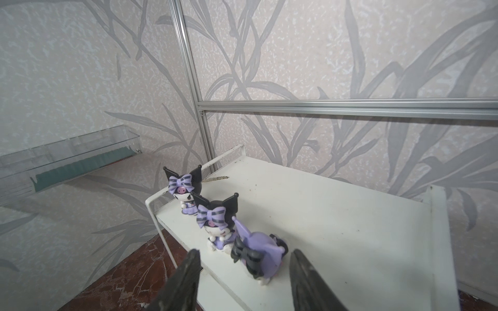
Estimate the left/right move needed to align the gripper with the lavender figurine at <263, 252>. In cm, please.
1.7 centimetres to the right
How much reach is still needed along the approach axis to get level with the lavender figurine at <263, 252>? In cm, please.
2.9 centimetres
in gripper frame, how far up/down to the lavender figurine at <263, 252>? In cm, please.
3.6 centimetres down
